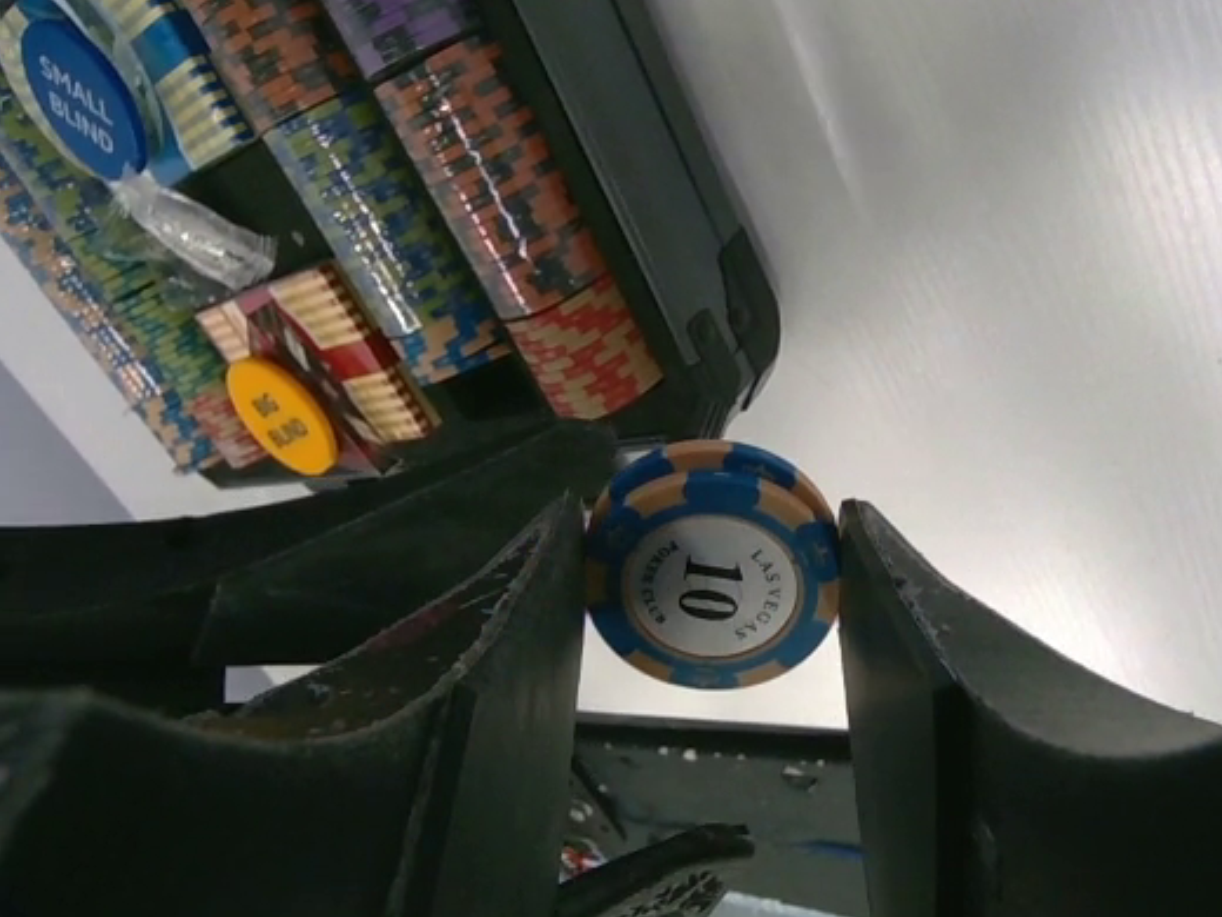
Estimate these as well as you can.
- Could you tell me the width of the chip at (708, 565)?
- 28 millimetres
- Which is the more faraway one, the chip at (708, 565) or the yellow button at (280, 412)?
- the yellow button
